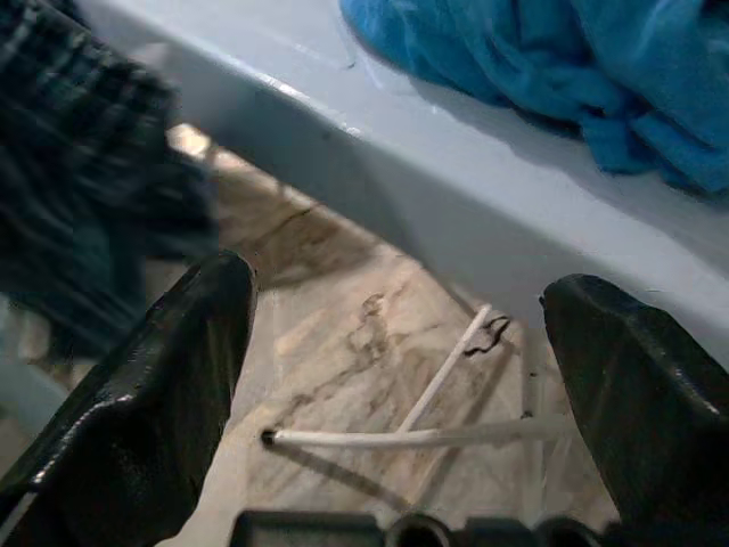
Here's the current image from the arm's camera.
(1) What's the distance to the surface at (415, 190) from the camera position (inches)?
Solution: 6 in
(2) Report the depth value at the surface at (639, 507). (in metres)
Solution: 0.07 m
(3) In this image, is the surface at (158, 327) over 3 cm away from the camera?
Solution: yes
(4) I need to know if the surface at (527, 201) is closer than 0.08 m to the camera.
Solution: no
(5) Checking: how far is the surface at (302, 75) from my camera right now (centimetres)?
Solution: 17 cm
